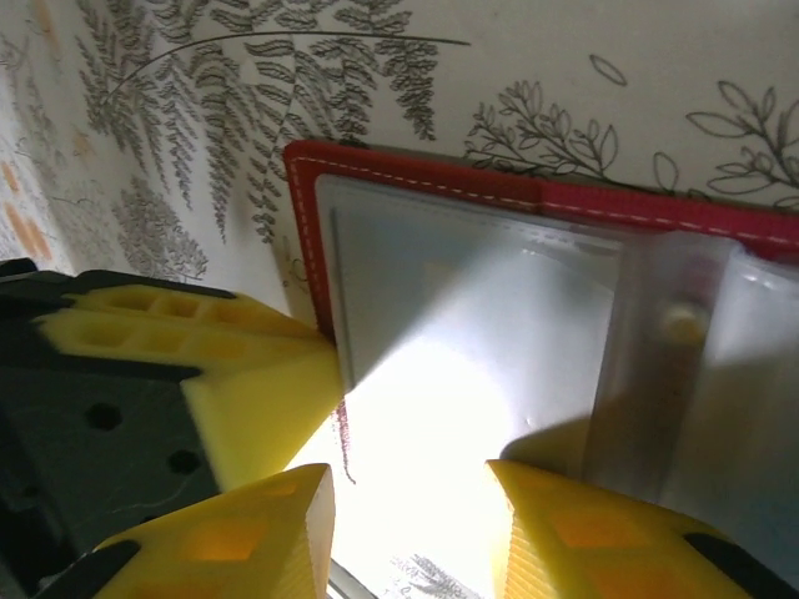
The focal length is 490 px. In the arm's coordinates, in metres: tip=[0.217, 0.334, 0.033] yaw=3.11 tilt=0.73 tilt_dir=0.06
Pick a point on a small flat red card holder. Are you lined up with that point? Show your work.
Small flat red card holder: pixel (413, 177)
Where the gripper would land if lowered vertically: (457, 439)
Offset right in the picture ≈ -0.012 m
Offset up in the picture ≈ 0.054 m
Picture right, in the arm's axes = (cos(yaw), sin(yaw)) = (cos(3.11), sin(3.11)) = (-1.000, 0.032)
Picture up, in the arm's axes = (-sin(yaw), cos(yaw)) = (-0.032, -1.000)
Move = offset right × picture right + offset up × picture up = -0.012 × (-1.000, 0.032) + 0.054 × (-0.032, -1.000) = (0.010, -0.054) m
Goal = tip + move = (0.217, 0.334) + (0.010, -0.054) = (0.227, 0.280) m
Distance to move = √(0.010² + (-0.054)²) = 0.055 m
Lined up (within 0.02 m)? 0.055 ≥ 0.02, so no
